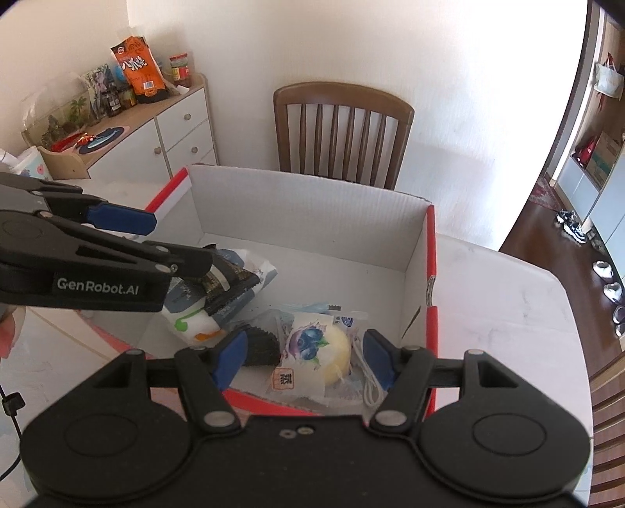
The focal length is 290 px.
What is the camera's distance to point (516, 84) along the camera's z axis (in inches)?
23.75

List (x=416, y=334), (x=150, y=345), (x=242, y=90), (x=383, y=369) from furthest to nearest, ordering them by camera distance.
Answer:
(x=242, y=90) > (x=150, y=345) > (x=416, y=334) > (x=383, y=369)

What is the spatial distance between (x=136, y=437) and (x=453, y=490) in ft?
0.20

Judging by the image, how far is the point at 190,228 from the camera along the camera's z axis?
0.35m

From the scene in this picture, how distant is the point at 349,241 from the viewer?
334 mm

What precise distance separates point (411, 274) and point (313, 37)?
830 millimetres

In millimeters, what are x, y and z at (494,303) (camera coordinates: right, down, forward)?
(244, 49, 318)

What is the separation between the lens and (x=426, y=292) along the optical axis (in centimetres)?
21.4

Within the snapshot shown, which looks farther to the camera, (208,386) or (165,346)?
(165,346)

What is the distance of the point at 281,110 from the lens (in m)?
0.86

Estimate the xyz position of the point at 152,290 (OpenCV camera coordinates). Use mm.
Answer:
(-63, 10, 108)

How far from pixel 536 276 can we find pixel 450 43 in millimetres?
731

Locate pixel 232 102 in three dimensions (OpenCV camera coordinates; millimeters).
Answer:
(-275, -613, 938)

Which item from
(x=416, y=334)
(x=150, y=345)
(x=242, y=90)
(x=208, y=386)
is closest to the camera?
(x=208, y=386)

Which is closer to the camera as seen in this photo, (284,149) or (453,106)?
(453,106)

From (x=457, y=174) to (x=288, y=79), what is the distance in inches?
27.22

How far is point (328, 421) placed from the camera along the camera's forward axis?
2.23 inches

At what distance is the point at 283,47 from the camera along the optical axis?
743 millimetres

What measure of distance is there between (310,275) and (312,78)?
2.572 ft

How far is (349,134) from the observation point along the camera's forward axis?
0.92 m

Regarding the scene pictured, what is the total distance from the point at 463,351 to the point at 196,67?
1160 millimetres

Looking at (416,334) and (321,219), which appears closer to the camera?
(416,334)

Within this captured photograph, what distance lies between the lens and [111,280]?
90 millimetres
